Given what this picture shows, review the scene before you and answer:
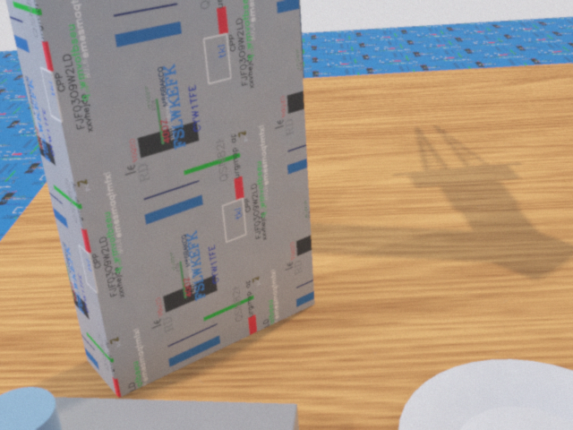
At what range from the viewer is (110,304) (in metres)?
0.484

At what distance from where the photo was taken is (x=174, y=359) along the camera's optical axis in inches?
21.01

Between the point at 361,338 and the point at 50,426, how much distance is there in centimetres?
31.7

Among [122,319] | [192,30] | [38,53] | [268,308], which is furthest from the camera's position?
[268,308]

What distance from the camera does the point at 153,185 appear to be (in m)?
0.475

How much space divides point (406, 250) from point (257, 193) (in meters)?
0.207

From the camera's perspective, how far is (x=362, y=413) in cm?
48.7

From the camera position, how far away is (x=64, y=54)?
0.411m

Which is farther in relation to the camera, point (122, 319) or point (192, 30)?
point (122, 319)

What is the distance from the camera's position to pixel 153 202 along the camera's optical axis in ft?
1.571

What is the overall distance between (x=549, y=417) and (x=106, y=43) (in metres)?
0.361

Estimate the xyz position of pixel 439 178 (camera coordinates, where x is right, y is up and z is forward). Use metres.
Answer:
(0.173, 0.041, 0.821)

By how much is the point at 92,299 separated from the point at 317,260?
0.245 meters

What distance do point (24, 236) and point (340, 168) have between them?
0.364m

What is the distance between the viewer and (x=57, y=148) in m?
0.445

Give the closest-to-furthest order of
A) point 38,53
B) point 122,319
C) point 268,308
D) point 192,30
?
point 38,53, point 192,30, point 122,319, point 268,308

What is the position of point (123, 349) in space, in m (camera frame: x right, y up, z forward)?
(-0.114, -0.094, 0.503)

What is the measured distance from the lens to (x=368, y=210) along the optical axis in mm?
761

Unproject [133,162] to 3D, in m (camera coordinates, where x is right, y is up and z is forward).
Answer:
(-0.097, 0.033, 0.460)

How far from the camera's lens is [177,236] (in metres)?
0.500

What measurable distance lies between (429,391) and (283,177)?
0.184m

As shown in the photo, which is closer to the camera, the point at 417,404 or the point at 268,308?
the point at 417,404

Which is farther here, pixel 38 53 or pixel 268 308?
pixel 268 308
